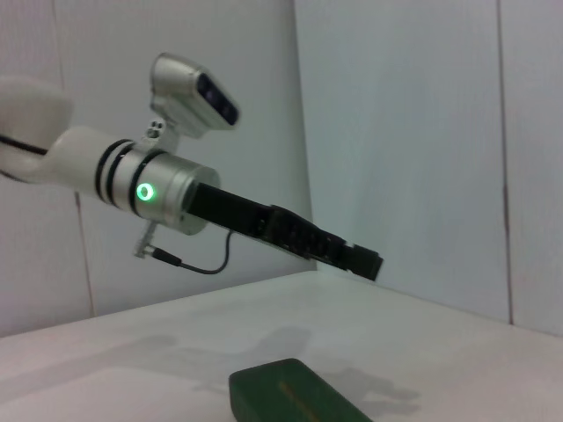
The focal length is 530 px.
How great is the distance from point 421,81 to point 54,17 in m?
0.49

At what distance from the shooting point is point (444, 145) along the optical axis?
662 millimetres

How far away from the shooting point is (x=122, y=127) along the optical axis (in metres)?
0.77

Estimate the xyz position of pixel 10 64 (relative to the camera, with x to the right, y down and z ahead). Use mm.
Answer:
(-354, -189, 687)

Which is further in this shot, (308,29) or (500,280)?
(308,29)

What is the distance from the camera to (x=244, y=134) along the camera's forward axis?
86.7 centimetres

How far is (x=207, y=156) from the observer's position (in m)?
0.83

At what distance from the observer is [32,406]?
1.647ft

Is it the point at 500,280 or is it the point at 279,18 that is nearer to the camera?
the point at 500,280

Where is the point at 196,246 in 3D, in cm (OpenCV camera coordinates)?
(-14.3, 5.4, 84.0)

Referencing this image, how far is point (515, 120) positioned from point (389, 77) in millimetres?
213

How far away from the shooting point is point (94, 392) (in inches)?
20.65

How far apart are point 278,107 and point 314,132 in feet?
0.24

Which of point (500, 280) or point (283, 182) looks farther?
point (283, 182)

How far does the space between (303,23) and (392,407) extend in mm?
648

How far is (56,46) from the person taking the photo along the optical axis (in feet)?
2.35

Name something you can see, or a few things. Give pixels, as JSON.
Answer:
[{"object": "case", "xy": [295, 400]}]

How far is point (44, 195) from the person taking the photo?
27.69 inches
